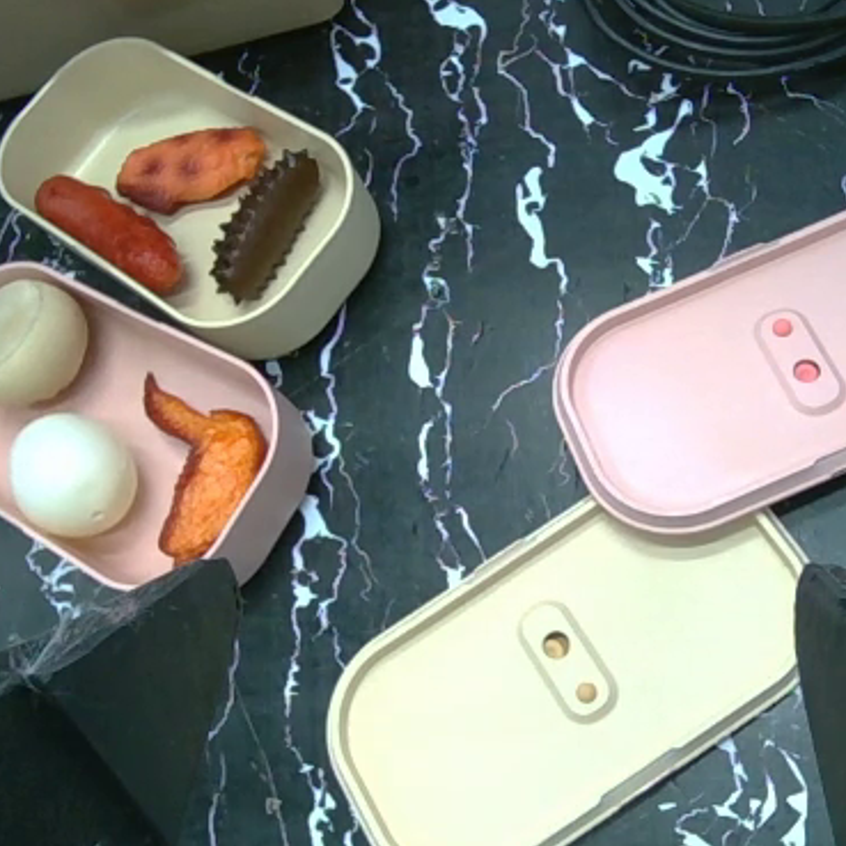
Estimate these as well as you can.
In the real world, how wide is the white egg at (74, 473)?
Options: 73 mm | 48 mm | 32 mm | 21 mm
Answer: 48 mm
So how far away from us is the white egg at (74, 473) in this picture?
Options: 1085 mm | 774 mm | 552 mm | 394 mm
Answer: 394 mm
